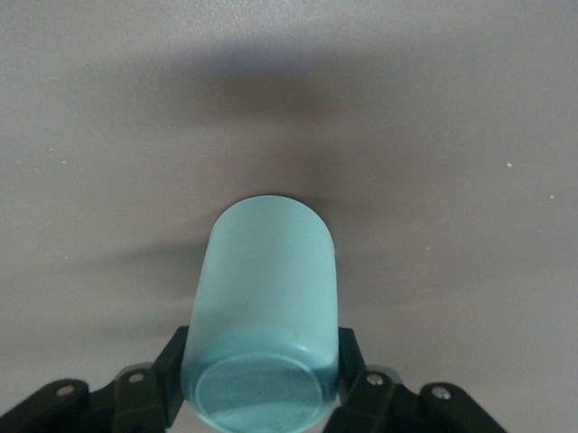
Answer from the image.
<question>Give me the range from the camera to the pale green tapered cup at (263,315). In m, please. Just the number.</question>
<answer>0.118</answer>
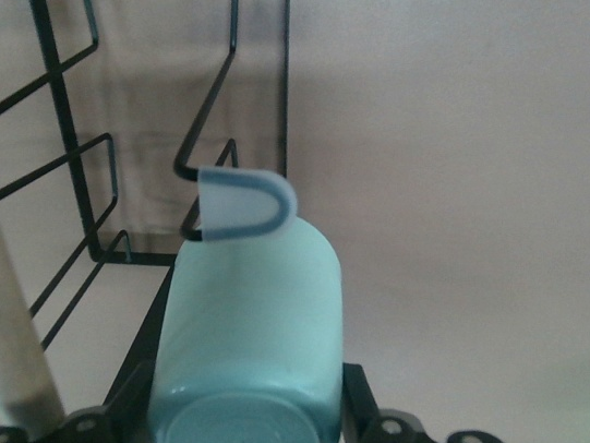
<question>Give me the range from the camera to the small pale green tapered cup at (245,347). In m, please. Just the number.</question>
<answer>0.118</answer>
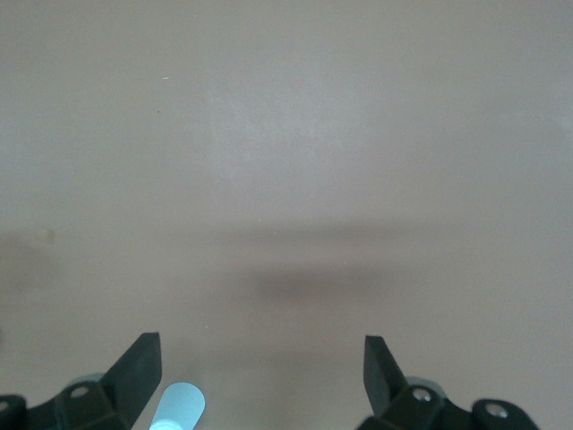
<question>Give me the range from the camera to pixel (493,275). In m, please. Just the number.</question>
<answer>0.562</answer>
